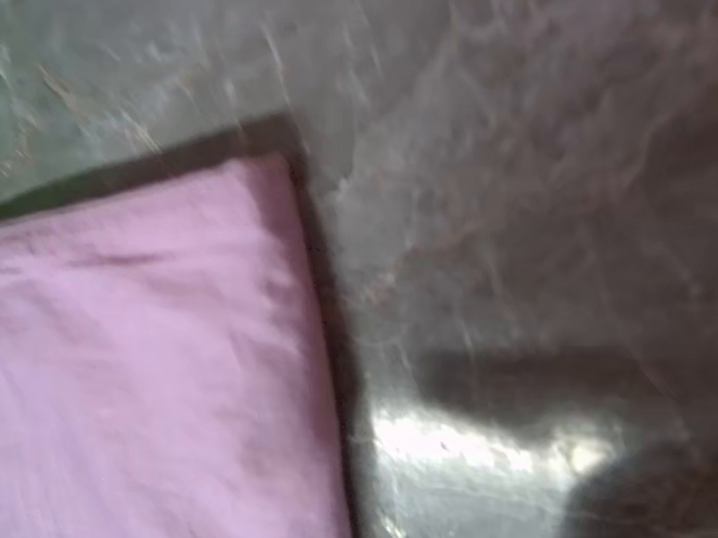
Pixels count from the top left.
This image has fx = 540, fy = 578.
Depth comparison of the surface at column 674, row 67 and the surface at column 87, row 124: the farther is the surface at column 87, row 124.
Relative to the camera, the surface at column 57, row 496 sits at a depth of nineteen centimetres.
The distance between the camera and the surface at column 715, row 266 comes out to eight centimetres.
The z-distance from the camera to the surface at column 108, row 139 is fifteen centimetres.
